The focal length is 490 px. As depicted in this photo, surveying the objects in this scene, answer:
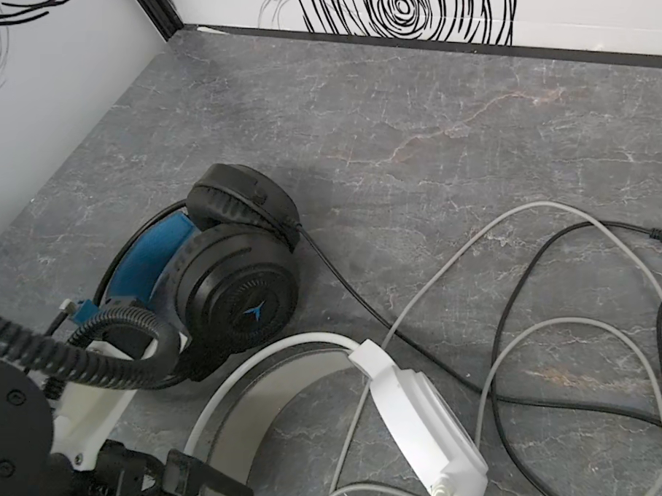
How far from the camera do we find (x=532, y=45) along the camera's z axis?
55.8 cm

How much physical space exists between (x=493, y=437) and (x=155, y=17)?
81.8 cm

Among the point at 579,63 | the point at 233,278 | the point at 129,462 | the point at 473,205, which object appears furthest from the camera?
the point at 579,63

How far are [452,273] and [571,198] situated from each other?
12.5 centimetres

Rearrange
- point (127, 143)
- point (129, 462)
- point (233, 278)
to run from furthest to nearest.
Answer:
point (127, 143), point (233, 278), point (129, 462)

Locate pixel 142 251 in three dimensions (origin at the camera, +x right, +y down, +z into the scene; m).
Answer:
(-0.181, 0.006, 0.531)

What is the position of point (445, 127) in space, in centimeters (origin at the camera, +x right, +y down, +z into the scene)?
(12.4, -12.0, 51.4)

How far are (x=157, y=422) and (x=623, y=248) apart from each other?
0.421 meters

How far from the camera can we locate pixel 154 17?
87.5 cm

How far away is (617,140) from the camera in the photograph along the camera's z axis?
0.420 metres

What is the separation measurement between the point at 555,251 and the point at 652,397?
132 millimetres

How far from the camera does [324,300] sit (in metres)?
0.454

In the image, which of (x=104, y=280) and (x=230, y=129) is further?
(x=230, y=129)

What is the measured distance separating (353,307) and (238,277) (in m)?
0.105

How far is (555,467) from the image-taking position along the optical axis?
0.993 ft

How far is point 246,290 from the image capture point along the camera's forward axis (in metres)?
0.397

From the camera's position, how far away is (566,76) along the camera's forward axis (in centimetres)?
48.4

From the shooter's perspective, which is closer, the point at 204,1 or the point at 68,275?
the point at 68,275

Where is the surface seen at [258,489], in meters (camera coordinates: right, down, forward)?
(-0.053, 0.175, 0.383)

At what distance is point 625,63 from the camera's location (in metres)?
0.465

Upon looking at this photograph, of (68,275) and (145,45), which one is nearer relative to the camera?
(68,275)

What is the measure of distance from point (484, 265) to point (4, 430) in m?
0.327

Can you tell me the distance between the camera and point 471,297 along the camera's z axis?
0.396 m
